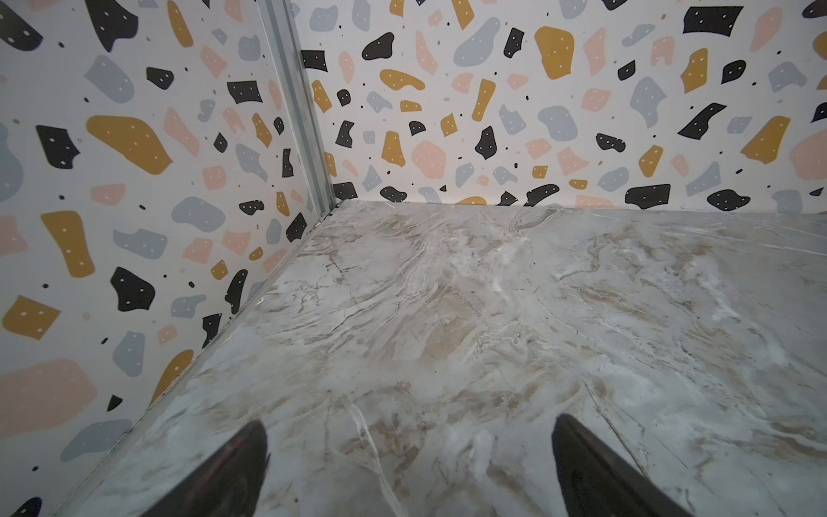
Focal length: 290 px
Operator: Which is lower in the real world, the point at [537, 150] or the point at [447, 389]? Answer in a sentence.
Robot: The point at [447, 389] is lower.
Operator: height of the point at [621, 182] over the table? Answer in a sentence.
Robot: It's 2.0cm up.
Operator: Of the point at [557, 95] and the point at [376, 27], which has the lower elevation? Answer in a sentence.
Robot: It's the point at [557, 95].
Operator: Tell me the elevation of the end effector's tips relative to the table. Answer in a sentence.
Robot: The tips are 11.2cm up.
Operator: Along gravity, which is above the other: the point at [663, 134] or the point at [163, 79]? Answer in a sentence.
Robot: It's the point at [163, 79].
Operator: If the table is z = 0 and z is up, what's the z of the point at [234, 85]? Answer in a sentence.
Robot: It's 18.0cm up.
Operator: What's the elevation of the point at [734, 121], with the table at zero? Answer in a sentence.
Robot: It's 9.6cm up.
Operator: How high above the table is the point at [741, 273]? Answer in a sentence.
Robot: It's 0.0cm up.
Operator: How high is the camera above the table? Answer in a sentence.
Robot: It's 20.8cm up.
